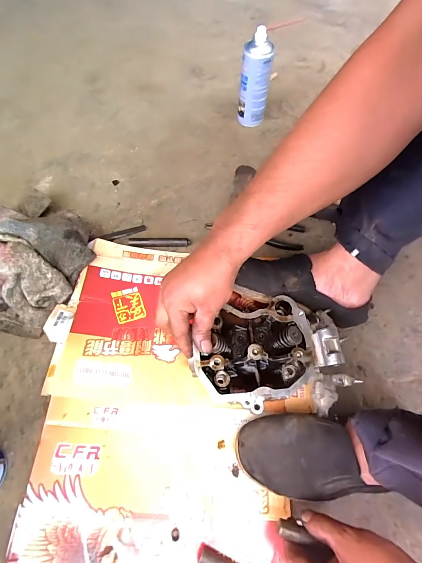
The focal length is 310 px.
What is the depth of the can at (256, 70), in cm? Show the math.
Opposite edges: (261, 24), (249, 127)
True size: about 23.0 cm
Size in pixels = sqrt((261 - 249)^2 + (127 - 24)^2) = 104 px
Depth = focal length * true size / size in pixels = 310 * 23.0 / 104 = 68.6 cm
